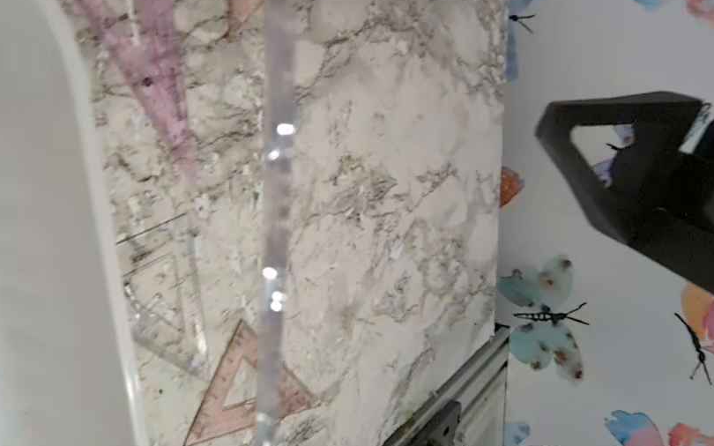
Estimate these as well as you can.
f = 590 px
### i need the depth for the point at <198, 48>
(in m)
0.279 m or so.

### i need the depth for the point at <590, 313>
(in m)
0.799 m or so.

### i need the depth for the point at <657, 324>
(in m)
0.767 m or so.

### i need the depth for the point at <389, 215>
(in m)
0.494 m or so.

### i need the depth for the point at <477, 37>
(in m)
0.644 m or so.

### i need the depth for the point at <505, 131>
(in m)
0.818 m or so.

